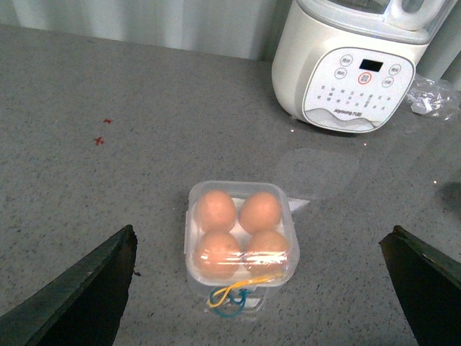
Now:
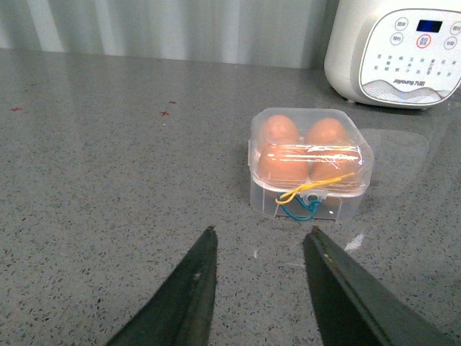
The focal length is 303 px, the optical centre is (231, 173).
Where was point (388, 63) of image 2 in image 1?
[331, 94]
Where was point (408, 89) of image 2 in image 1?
[346, 118]
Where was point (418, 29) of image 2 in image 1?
[361, 67]
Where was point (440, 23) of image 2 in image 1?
[380, 63]
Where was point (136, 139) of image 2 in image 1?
[68, 187]
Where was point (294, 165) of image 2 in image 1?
[227, 266]
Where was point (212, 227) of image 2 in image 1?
[148, 315]
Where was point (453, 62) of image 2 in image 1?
[388, 98]
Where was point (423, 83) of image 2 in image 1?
[360, 114]
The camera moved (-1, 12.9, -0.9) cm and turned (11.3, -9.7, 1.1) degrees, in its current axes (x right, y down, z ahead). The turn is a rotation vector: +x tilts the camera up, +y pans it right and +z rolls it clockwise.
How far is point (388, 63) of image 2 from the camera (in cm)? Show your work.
In image 1: (331, 94)
Lens distortion: small
With the camera's turn undone = (331, 94) rotated by (-11.3, 9.7, -1.1) degrees = (386, 150)
Shift in y = 150 - 63 = 87 px
Pixels from centre = 150 - 173 = -23 px
Depth = (focal length · move down - pixels from centre · move ahead) / shift = (303 · 12.9 - (-23) · (-0.9)) / 87 = (3908.7 - 20.7) / 87 = 3888 / 87 = 44.7 cm
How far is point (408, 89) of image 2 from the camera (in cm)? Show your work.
In image 1: (346, 118)
Lens distortion: small
With the camera's turn undone = (346, 118) rotated by (-11.3, 9.7, -1.1) degrees = (406, 174)
Shift in y = 174 - 89 = 85 px
Pixels from centre = 174 - 173 = 1 px
Depth = (focal length · move down - pixels from centre · move ahead) / shift = (303 · 12.9 - 1 · (-0.9)) / 85 = (3908.7 - (-0.9)) / 85 = 3909.6 / 85 = 46.0 cm
